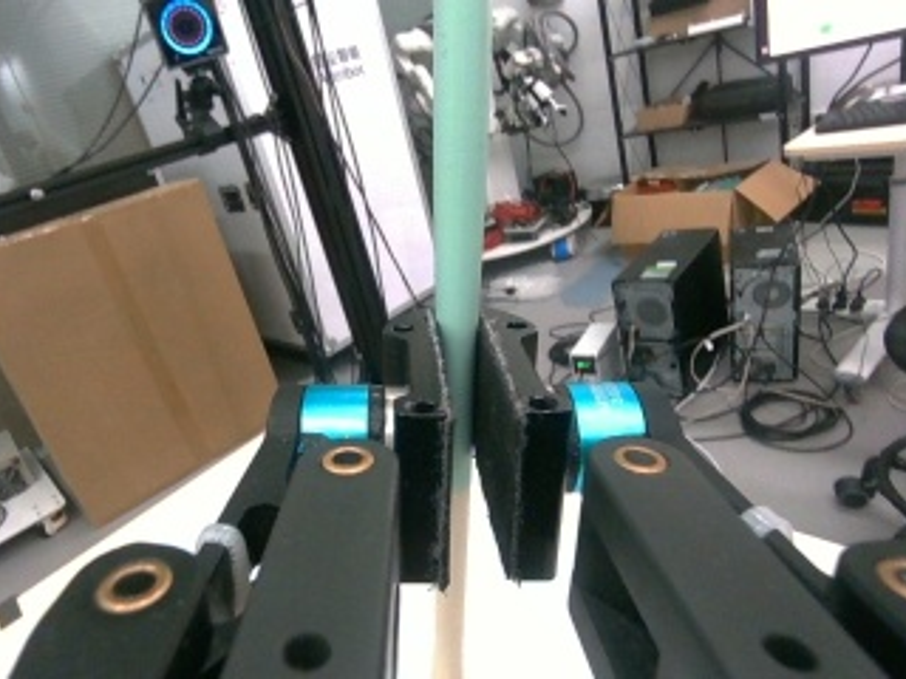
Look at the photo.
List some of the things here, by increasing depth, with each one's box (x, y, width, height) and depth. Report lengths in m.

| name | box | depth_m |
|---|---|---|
| black computer tower | [730, 226, 71, 156] | 1.541 |
| black computer tower | [612, 229, 116, 167] | 1.569 |
| open cardboard box | [612, 161, 203, 85] | 2.273 |
| brown cardboard panel | [736, 161, 82, 63] | 2.298 |
| brown cardboard panel | [612, 187, 121, 59] | 2.586 |
| brown cardboard panel | [640, 161, 124, 23] | 2.612 |
| brown cardboard panel | [634, 102, 57, 31] | 2.825 |

